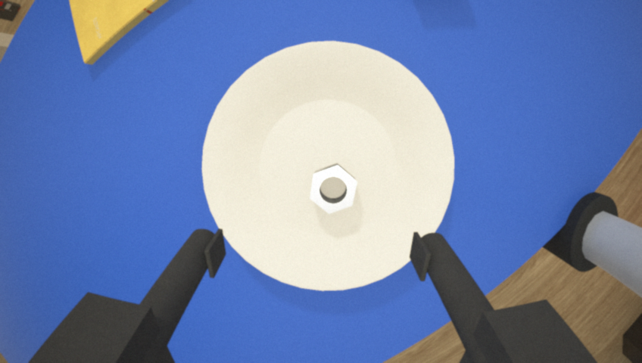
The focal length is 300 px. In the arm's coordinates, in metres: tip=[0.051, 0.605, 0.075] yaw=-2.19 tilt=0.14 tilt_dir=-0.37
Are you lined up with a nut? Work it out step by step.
Nut: pixel (333, 202)
Spot straight below the gripper: (324, 187)
Error right in the image ≈ 0.007 m
Error up in the image ≈ -0.008 m
Image right, in the arm's axes = (cos(yaw), sin(yaw)) = (cos(-2.19), sin(-2.19)) = (-0.580, -0.814)
Image up, in the arm's axes = (-sin(yaw), cos(yaw)) = (0.814, -0.580)
Move = error right × image right + error up × image up = 0.007 × (-0.580, -0.814) + (-0.008) × (0.814, -0.580) = (-0.011, -0.001) m
Goal = tip + move = (0.051, 0.605) + (-0.011, -0.001) = (0.040, 0.604) m
Distance to move = √((-0.011)² + (-0.001)²) = 0.011 m
Lined up (within 0.02 m)? 0.011 < 0.02, so yes
